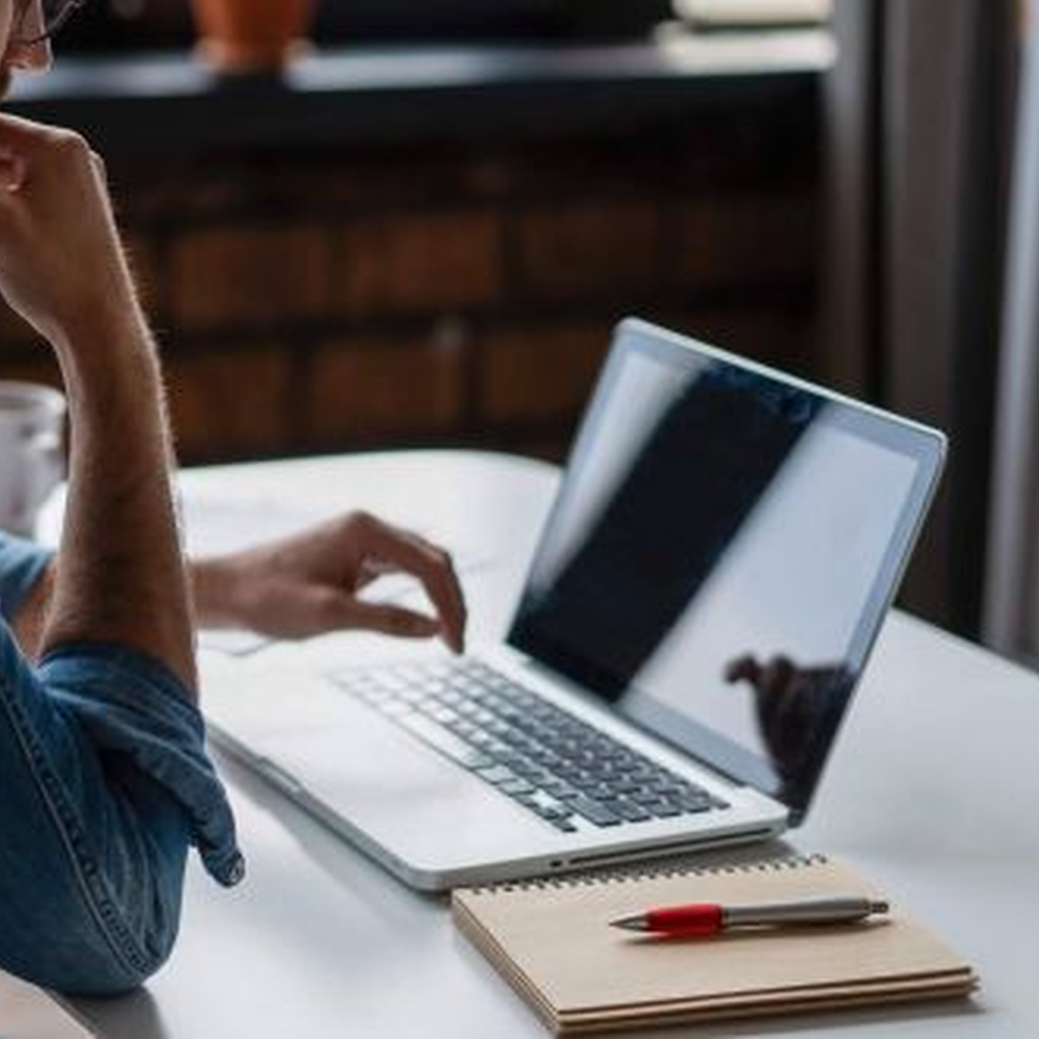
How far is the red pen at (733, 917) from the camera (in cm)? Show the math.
Opposite edges: (610, 924), (888, 912)
True size parallel to the image plane ≈ 12.7 cm
Apparent size = √((888 − 610)² + (924 − 912)²) = 278 px
Focal length ≈ 2610 px
Distance = focal length × true size / apparent size = 2610 × 12.7 / 278 = 119.2 cm
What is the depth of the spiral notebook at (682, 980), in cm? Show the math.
Opposite edges: (453, 894), (977, 987)
True size parallel to the image plane ≈ 23.9 cm
Apparent size = √((977 − 453)² + (987 − 894)²) = 532 px
Distance = focal length × true size / apparent size = 2610 × 23.9 / 532 = 117.3 cm
